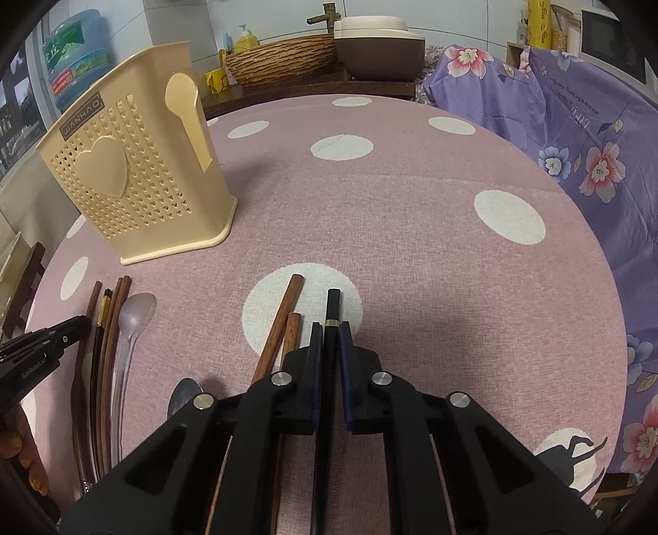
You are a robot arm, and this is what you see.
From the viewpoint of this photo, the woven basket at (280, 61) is 52 cm away.
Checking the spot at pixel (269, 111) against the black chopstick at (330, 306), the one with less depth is the black chopstick at (330, 306).
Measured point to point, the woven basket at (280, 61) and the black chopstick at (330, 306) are 71 cm apart.
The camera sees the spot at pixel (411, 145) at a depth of 25 cm.
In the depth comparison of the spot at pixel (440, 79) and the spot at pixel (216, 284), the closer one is the spot at pixel (216, 284).
